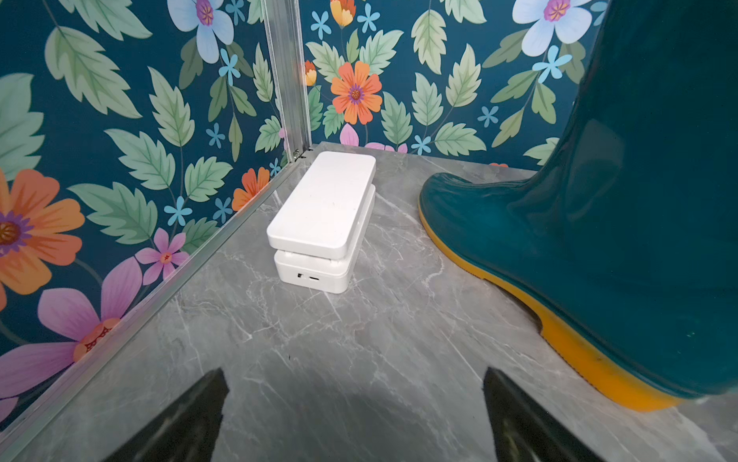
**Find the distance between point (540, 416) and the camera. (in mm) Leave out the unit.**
70

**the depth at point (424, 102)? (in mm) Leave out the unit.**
410

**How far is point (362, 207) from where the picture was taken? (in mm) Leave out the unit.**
243

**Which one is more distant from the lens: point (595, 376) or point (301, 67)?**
point (301, 67)

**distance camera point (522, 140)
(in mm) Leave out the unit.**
400

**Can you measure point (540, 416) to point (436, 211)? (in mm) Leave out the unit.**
221

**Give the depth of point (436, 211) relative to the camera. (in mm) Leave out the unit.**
280

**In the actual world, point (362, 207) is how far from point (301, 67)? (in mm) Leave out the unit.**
311

